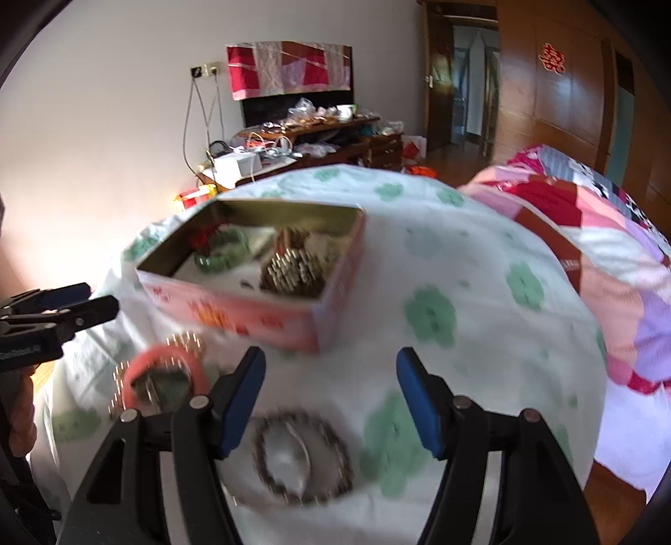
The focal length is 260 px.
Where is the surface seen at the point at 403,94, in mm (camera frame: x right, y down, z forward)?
(760, -1922, 1979)

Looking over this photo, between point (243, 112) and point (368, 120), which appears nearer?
point (243, 112)

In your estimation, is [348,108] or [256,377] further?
[348,108]

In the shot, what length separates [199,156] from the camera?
120.4cm

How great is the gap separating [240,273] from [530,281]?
30.3cm

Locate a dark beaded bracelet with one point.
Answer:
(302, 454)

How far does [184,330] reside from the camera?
0.659 ft

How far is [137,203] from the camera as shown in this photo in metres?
1.08

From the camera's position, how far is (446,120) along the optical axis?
8.935ft

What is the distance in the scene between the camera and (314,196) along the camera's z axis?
0.36 metres

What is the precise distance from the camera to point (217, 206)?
29.7 centimetres

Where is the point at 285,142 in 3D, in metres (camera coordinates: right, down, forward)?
(-0.210, -0.708, 1.120)

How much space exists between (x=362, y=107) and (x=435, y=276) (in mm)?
2143

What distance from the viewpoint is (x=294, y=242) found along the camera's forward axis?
0.24m

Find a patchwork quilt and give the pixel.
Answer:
(587,234)

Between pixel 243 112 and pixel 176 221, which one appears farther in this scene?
pixel 243 112

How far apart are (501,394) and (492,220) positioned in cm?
24.3

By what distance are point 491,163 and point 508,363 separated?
3.11 metres

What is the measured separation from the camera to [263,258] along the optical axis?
26.6 centimetres
